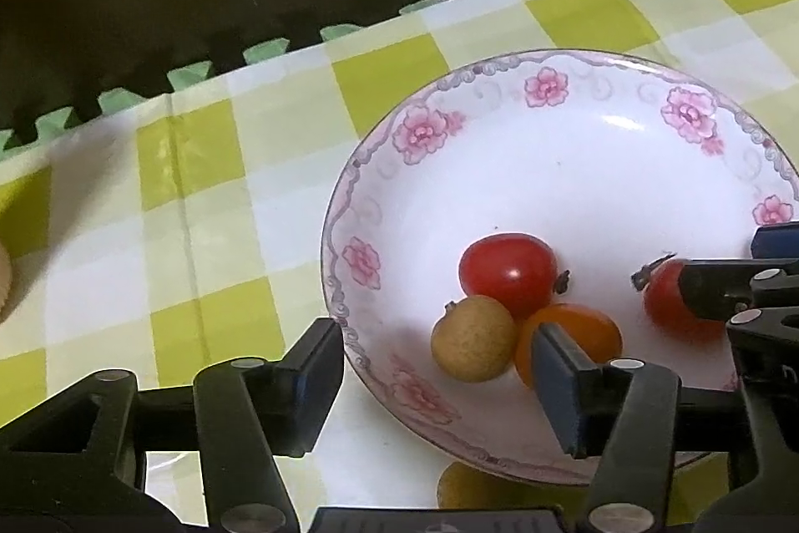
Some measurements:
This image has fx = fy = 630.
Work out which of the red fruit @ (514,269) and the white floral plate @ (620,159) is closer to the camera.
Answer:
The red fruit.
For this image, determine the depth of the green checked cloth @ (161,231). Give it in centimeters.
Answer:
~26.5 cm.
What would you say the width of the red fruit @ (514,269) is? Give it in centimeters.
Answer:
~3.3 cm.
How far apart are the white floral plate @ (620,159) and the red fruit @ (514,269) in real space, point to point? Give it in centimeters.
Answer:
~8.5 cm.
